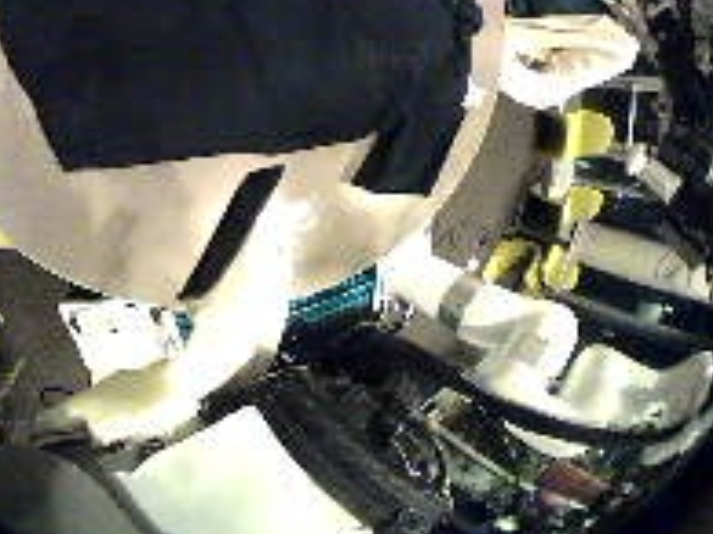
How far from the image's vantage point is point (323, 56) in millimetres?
203

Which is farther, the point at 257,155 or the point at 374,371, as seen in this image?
the point at 374,371

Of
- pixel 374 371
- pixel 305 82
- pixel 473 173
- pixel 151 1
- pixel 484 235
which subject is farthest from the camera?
pixel 484 235

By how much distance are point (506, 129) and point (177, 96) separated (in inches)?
97.50

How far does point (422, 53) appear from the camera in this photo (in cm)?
27.4

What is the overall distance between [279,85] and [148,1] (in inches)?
5.19

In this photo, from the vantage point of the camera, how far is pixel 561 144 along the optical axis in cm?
224.6

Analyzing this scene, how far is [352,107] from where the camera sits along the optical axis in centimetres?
25.3

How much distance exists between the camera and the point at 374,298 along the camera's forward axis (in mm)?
548

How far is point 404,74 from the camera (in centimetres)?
27.1

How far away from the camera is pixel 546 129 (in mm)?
2326

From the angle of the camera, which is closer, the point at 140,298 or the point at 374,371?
the point at 140,298

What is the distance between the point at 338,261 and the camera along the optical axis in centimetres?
36.0

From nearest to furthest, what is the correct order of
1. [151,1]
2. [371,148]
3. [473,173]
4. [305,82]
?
1. [151,1]
2. [305,82]
3. [371,148]
4. [473,173]

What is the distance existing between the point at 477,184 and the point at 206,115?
7.009ft

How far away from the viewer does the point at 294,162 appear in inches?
10.11

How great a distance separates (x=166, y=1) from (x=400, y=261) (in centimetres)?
50.2

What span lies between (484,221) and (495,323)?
2.152 m

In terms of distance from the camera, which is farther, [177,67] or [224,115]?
[224,115]

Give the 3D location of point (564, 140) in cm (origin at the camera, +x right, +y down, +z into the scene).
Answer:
(207.5, -94.5, 218.9)

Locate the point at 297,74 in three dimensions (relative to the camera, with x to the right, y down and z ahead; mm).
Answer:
(-50, -164, 198)

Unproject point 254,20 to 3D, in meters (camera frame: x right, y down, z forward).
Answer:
(-0.080, -0.189, 0.147)

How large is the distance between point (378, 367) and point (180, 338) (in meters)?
0.295
